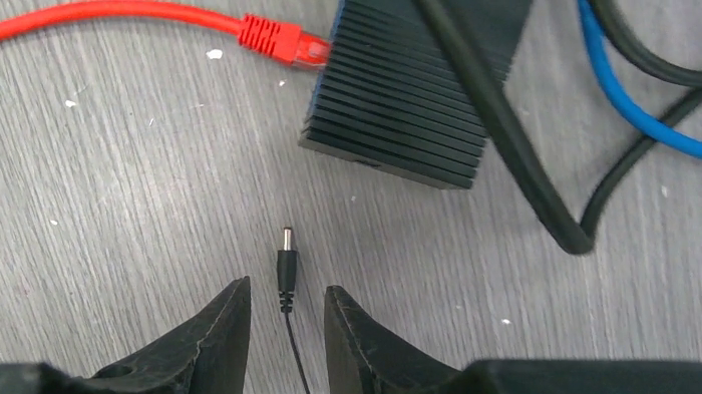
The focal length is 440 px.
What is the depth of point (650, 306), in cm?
20.3
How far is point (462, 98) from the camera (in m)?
0.160
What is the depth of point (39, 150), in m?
0.178
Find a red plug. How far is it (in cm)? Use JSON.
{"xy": [278, 39], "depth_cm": 15.9}
